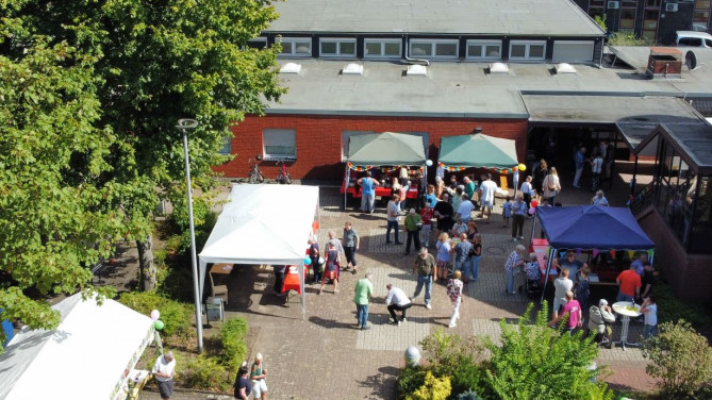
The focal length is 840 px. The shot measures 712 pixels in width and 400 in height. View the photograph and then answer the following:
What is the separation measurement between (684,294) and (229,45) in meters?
12.1

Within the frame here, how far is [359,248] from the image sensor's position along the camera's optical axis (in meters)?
23.2

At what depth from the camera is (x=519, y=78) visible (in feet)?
103

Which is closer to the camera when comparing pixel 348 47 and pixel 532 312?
pixel 532 312

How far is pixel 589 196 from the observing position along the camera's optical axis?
27.2 m

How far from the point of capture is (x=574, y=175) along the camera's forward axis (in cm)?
2863

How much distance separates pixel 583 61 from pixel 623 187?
7.40 m

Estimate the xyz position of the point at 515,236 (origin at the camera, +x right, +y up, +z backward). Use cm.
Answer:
(446, -103, -2382)

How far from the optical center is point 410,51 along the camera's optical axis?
3339 centimetres

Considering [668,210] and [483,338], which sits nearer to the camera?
[483,338]

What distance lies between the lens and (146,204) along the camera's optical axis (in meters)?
17.7

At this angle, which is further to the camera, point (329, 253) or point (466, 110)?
point (466, 110)

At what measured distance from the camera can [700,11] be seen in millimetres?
46732

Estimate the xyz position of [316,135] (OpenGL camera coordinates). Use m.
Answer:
(-1.29, 2.10, -27.50)

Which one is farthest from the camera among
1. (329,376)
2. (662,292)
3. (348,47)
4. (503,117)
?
(348,47)

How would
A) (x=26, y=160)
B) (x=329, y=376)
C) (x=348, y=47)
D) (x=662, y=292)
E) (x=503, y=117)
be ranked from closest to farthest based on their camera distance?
(x=26, y=160) < (x=329, y=376) < (x=662, y=292) < (x=503, y=117) < (x=348, y=47)

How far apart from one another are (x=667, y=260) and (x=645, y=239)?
1868mm

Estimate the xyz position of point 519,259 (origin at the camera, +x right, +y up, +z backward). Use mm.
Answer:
(3999, -1445, -20781)

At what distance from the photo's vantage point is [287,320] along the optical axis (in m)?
19.4

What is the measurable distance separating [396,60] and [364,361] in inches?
707

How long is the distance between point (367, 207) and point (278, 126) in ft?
14.4

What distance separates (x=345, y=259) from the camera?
73.6 ft

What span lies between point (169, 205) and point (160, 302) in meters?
7.80
